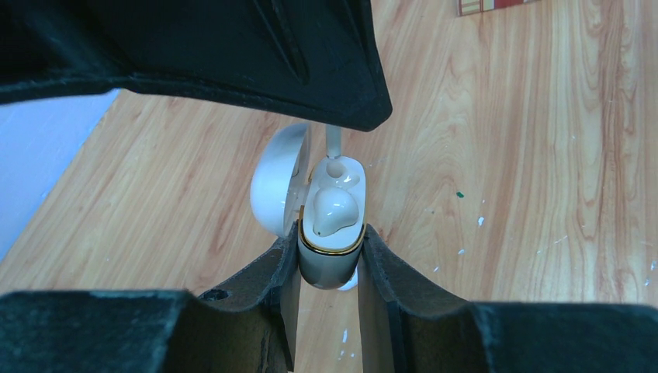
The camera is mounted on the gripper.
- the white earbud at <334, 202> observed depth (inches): 4
